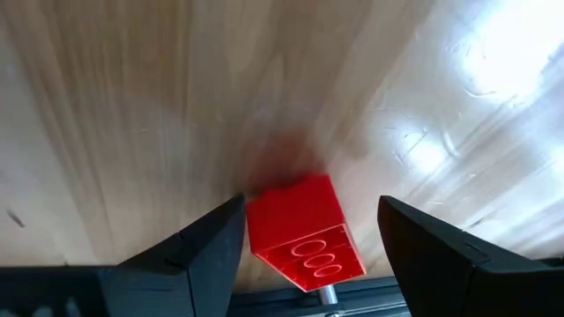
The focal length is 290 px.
Operator: How much distance separates the camera from the surface at x=296, y=300? Use a full sentence.
Robot: Seen from the camera, the surface at x=296, y=300 lies at a depth of 198 millimetres.
Operator: In this image, is the surface at x=152, y=202 over 200 millimetres away from the camera?
Robot: Nope
Operator: Which has more distance from the camera: the surface at x=157, y=141 or the surface at x=470, y=207? Use a full sentence.
Robot: Of the surface at x=470, y=207 and the surface at x=157, y=141, the camera is farther from the surface at x=470, y=207.
